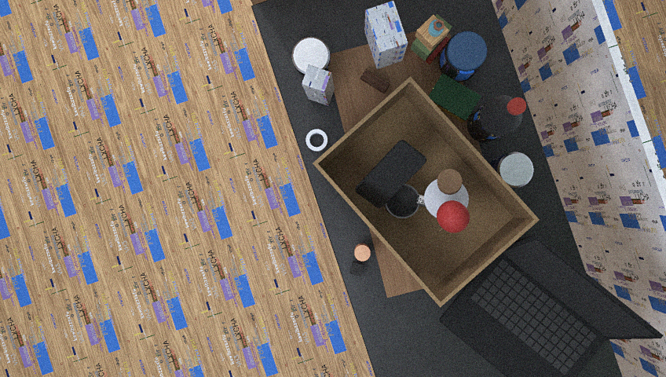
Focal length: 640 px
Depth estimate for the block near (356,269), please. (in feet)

5

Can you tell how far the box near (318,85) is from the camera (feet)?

4

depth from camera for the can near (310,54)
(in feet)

5

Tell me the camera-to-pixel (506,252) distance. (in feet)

5

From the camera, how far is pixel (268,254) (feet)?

7

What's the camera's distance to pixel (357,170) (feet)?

5

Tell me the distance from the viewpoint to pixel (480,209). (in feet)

5

